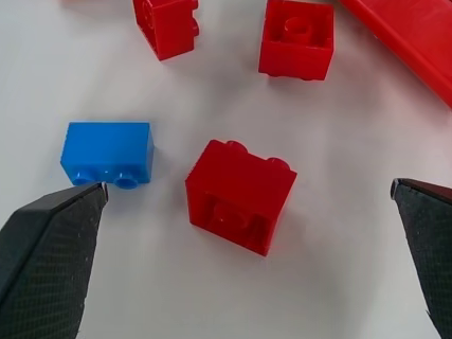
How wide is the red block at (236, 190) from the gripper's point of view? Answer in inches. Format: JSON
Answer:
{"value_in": 1.3}
